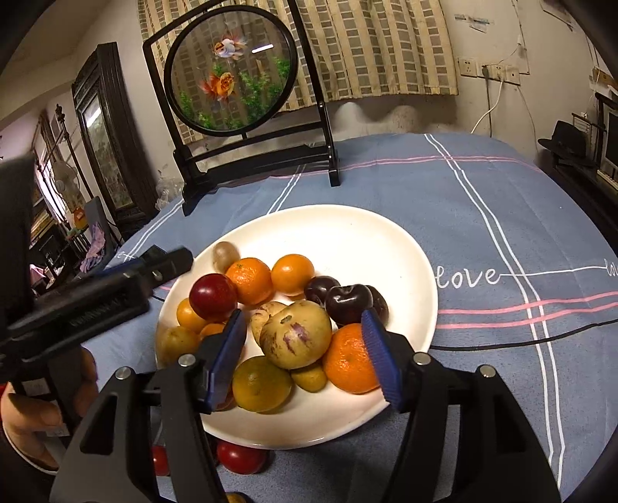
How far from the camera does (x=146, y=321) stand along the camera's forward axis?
0.808 feet

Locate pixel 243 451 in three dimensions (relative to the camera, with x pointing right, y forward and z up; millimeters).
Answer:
(-38, 104, -122)

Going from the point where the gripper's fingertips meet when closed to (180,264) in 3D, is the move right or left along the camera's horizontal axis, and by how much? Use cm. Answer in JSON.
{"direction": "left", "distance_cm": 8.3}

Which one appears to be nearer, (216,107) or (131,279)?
(131,279)

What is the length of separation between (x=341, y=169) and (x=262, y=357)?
39.6cm

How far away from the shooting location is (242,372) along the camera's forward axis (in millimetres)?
133

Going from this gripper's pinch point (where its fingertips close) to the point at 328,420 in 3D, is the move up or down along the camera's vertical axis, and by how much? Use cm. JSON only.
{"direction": "down", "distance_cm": 6.6}

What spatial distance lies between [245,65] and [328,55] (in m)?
0.65

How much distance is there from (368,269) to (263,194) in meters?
0.29

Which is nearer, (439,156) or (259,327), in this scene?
(259,327)

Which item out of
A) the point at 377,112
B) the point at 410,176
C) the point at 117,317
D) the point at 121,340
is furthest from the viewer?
the point at 377,112

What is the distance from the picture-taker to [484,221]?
0.22 meters

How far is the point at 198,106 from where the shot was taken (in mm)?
402

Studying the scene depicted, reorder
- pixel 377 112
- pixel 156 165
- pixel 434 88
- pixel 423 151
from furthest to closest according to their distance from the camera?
pixel 156 165
pixel 377 112
pixel 434 88
pixel 423 151

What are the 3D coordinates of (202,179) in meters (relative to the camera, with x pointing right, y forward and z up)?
(-0.248, 0.517, 0.175)

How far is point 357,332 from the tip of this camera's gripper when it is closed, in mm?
32

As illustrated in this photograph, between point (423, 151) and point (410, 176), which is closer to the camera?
point (410, 176)

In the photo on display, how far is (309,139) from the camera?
1027mm

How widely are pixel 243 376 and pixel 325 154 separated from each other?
0.42m

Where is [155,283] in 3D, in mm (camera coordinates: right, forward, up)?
(-86, 115, -17)

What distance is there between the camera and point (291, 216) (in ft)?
0.95

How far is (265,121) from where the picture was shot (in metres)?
0.41

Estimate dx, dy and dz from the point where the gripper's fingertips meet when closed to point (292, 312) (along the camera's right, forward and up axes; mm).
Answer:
(-9, 7, 1)

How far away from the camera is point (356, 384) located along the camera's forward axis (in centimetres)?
12.2

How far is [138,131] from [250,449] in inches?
70.74

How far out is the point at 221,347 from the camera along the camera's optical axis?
85 millimetres

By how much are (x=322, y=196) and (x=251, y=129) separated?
0.21 m
